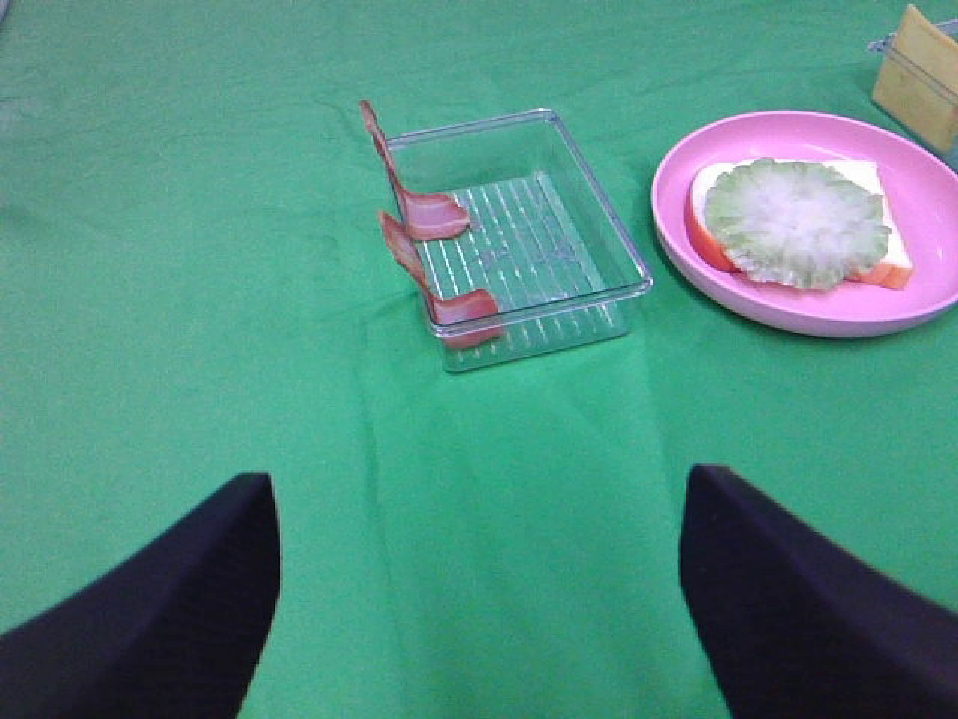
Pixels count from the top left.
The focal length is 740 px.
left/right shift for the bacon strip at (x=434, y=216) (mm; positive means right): -24
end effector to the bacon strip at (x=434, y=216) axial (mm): 431
